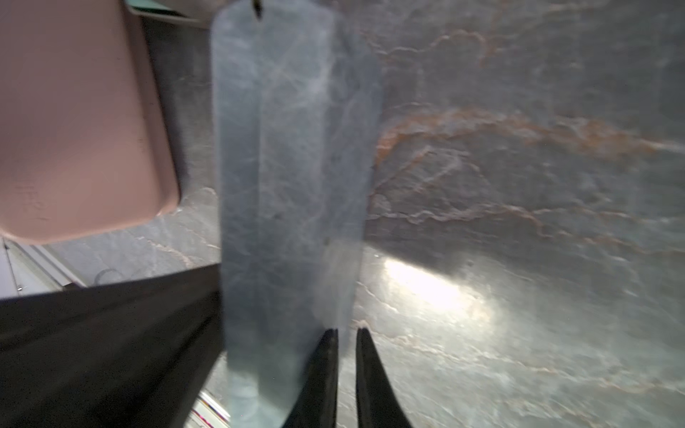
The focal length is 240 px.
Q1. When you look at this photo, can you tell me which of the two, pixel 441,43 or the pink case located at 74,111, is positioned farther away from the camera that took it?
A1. pink case located at 74,111

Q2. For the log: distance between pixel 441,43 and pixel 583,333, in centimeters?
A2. 12.3

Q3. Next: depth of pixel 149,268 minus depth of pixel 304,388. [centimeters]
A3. 15.4

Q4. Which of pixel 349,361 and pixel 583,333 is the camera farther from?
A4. pixel 349,361

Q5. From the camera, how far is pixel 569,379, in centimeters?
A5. 10.4

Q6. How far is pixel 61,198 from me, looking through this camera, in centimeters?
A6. 11.7

